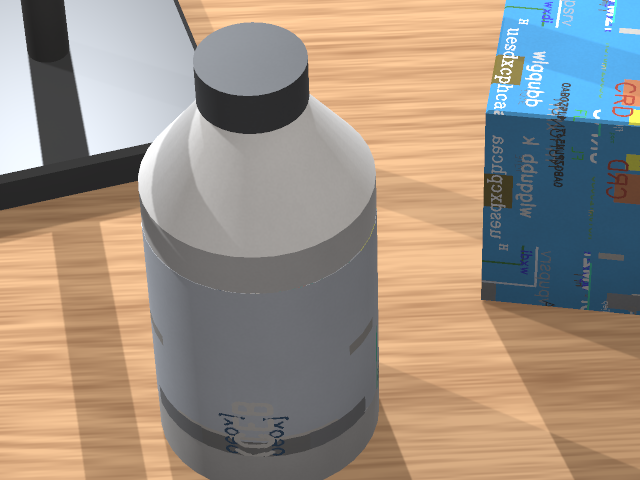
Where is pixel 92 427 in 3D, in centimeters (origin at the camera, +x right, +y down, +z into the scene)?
(-6.7, 5.5, 77.6)

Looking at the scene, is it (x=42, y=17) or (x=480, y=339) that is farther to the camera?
(x=42, y=17)

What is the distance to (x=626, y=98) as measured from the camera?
75.9cm

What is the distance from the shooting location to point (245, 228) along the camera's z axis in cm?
69.1

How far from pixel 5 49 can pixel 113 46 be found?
1.42 inches

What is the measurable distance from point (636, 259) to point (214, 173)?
0.16 m

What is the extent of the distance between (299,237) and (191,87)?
0.594 ft

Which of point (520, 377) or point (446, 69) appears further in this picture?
point (446, 69)

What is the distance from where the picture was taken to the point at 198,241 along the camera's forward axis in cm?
69.4

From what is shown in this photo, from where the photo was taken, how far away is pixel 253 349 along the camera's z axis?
71.6 cm

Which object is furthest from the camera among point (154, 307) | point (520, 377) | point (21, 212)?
point (21, 212)

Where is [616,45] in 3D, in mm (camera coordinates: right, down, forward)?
(87, -57, 776)

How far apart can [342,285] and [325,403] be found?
4.2cm

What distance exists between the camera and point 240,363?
0.72 meters

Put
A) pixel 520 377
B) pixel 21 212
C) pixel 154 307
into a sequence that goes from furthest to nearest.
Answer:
pixel 21 212, pixel 520 377, pixel 154 307

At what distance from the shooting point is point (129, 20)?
0.89m

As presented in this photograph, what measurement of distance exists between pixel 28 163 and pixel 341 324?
0.524ft

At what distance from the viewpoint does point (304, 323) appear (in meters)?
0.71

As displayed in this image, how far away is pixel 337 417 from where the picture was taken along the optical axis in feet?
2.44

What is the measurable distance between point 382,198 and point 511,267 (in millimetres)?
64

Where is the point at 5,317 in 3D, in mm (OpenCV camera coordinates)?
(-96, 24, 810)

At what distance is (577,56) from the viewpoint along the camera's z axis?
773 millimetres
